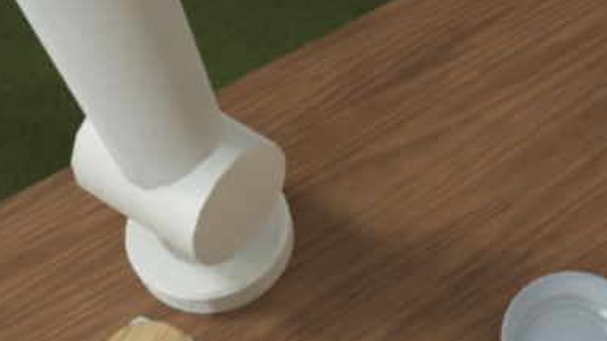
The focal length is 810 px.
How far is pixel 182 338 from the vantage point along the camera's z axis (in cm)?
56.7

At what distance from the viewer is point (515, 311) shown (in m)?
0.631

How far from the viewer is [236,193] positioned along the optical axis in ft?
1.950

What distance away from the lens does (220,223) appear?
1.958 feet

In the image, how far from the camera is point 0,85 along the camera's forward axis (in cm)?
92.7

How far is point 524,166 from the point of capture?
0.736m

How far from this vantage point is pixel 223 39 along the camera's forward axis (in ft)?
3.436

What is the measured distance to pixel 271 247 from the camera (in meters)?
0.681
